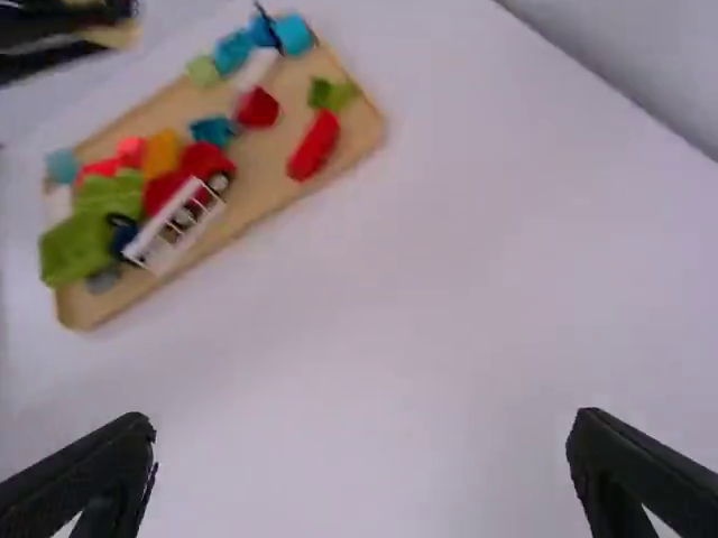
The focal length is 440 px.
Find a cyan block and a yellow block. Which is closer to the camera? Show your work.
Cyan block: at (63, 167), depth: about 52.3 cm
Yellow block: at (163, 150), depth: about 47.3 cm
Compare the depths: 47.3 < 52.3
Closer: yellow block
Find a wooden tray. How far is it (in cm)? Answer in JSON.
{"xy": [263, 189], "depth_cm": 43.6}
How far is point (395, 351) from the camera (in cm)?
33.0
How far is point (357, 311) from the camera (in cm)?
35.3
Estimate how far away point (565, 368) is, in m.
0.290
